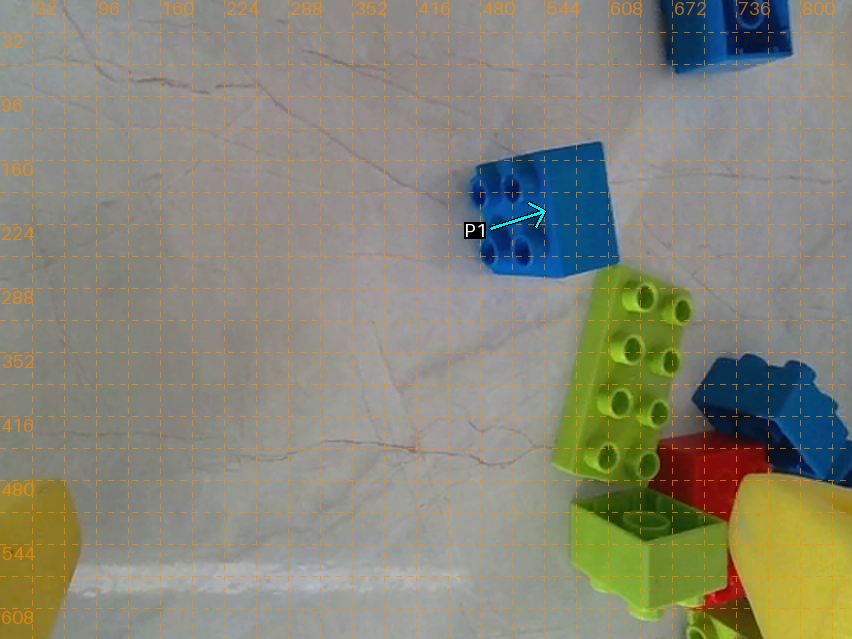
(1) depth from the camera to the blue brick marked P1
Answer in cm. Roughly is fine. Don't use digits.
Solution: sixteen centimetres
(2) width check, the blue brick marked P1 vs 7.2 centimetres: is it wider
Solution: no
